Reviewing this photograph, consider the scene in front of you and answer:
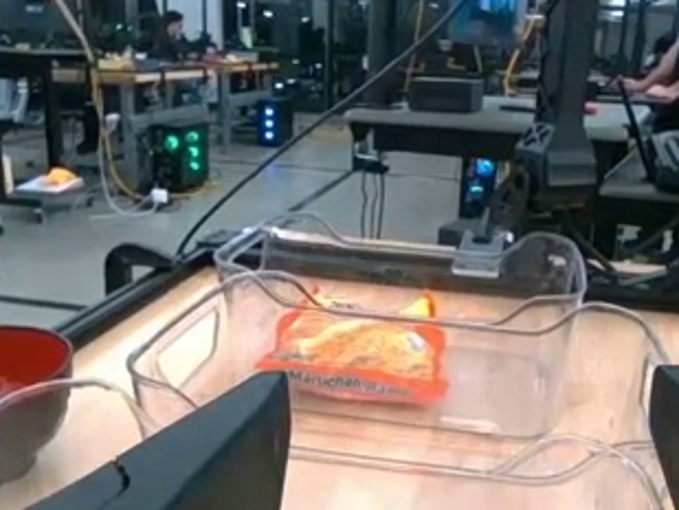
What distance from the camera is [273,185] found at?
492.3 centimetres

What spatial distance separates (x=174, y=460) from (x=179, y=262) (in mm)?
708

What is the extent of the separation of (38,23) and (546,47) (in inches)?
172.95

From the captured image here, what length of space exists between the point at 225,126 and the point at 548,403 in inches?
214.11

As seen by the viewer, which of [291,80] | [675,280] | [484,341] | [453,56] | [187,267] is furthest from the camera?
[291,80]

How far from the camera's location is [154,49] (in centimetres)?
528.0

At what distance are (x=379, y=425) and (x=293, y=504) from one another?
0.104m

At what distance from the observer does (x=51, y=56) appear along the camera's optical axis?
4.395m

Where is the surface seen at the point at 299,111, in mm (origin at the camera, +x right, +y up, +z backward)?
(-295, 1124, -5636)

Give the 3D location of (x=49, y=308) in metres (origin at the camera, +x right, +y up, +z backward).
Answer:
(-1.195, -0.225, -3.054)

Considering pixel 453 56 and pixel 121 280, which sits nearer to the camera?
pixel 121 280

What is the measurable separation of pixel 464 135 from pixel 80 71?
157.52 inches

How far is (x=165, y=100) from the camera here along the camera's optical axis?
5385mm

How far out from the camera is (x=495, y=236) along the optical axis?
765 mm

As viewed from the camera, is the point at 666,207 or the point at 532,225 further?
the point at 666,207

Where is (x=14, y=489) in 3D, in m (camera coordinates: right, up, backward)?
(-0.185, -0.134, -0.421)

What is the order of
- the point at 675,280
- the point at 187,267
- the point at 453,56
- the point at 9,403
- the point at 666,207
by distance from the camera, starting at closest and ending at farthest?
the point at 9,403, the point at 675,280, the point at 187,267, the point at 666,207, the point at 453,56

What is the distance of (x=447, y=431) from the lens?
484mm

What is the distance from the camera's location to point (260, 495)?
9.2 cm

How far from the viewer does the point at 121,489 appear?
0.070 meters

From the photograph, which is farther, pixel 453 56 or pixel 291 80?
pixel 291 80

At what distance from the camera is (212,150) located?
18.947 ft

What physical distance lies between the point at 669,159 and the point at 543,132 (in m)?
0.446
